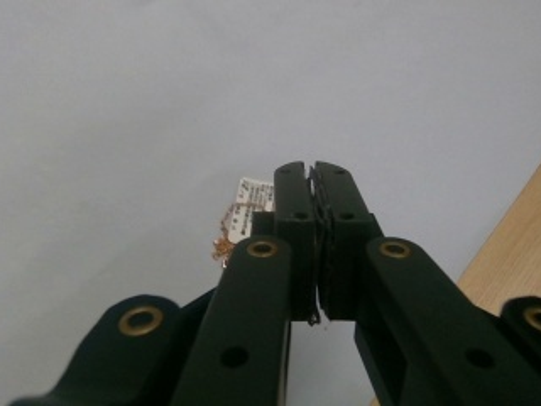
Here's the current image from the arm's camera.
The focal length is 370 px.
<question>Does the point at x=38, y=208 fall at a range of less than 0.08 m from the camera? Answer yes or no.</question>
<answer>No</answer>
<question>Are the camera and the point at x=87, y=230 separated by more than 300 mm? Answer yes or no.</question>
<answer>No</answer>
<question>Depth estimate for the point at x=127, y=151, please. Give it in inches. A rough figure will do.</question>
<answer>About 6 in from the camera.</answer>
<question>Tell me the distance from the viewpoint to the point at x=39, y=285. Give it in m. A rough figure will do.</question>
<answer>The camera is 0.13 m from the point at x=39, y=285.</answer>
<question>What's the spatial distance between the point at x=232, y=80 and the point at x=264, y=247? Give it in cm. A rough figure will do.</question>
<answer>I'd say 13 cm.</answer>
